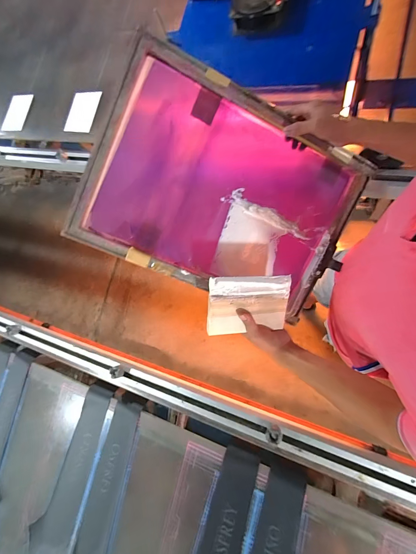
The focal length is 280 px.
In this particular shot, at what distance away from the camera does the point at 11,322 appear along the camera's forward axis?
1.039m

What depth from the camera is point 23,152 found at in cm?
119.1

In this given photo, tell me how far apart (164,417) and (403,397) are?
2.262 ft

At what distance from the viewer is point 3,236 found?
7.410ft

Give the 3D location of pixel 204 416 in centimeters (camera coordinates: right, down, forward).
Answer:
(-1.1, 38.2, 75.4)

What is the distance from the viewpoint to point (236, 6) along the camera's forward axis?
0.723 meters

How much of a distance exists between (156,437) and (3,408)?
2.047 feet

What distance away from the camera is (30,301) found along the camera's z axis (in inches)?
78.83

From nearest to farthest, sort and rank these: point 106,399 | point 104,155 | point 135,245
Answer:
point 104,155 < point 135,245 < point 106,399

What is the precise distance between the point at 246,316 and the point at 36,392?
0.873m

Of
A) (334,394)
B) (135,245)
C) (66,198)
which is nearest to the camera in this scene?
(334,394)

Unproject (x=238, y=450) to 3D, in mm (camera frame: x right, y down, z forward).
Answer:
(81, 456, 726)

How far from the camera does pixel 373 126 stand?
472mm

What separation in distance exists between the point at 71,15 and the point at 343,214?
61.72 inches

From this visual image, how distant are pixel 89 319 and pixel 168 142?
157.9 centimetres

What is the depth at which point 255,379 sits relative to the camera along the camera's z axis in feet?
4.655

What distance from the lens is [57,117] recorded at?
1234 mm

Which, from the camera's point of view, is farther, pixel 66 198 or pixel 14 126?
pixel 66 198

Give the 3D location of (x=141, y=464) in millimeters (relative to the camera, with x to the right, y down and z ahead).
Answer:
(-191, 539, 791)

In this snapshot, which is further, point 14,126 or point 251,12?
point 14,126

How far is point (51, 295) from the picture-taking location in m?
1.985

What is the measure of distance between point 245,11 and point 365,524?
1.245m

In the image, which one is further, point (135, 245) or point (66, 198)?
point (66, 198)
